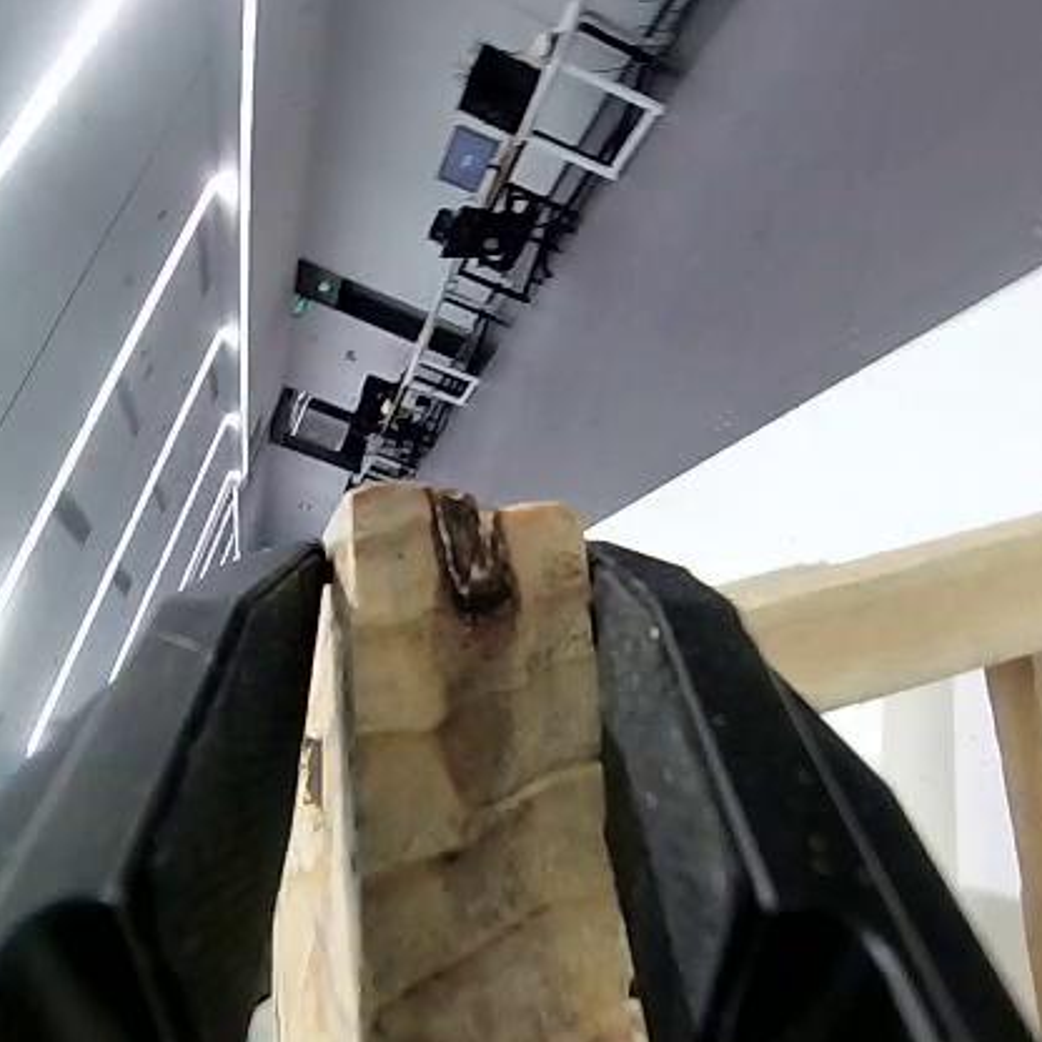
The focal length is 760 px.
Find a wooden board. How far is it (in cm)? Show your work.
Location: (872, 627)
Edge pixels: (991, 527), (1020, 654)
Size in pixels = sqrt((1020 - 991)^2 + (654 - 527)^2) = 130 px
True size: about 2.0 cm
Depth = focal length * true size / size in pixels = 760 * 2.0 / 130 = 11.7 cm
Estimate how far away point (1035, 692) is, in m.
0.14
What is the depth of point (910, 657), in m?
0.11
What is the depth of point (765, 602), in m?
0.11
